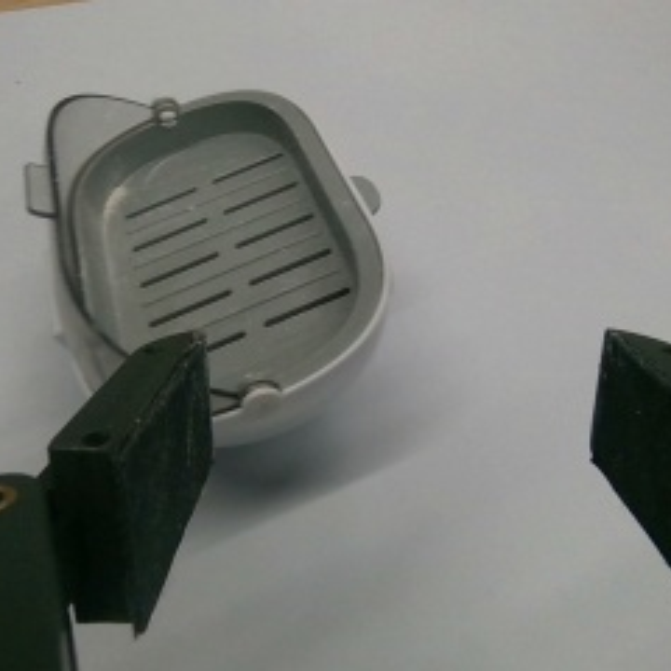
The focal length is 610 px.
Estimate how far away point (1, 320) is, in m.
0.211
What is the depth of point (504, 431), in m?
0.195
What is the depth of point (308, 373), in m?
0.146
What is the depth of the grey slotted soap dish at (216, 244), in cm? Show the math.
Real size ≈ 9.4 cm
Edge pixels: (59, 271), (380, 265)
Size in pixels = √((380 - 59)² + (271 - 265)²) = 321 px
Distance = focal length × real size / size in pixels = 610 × 9.4 / 321 = 17.9 cm
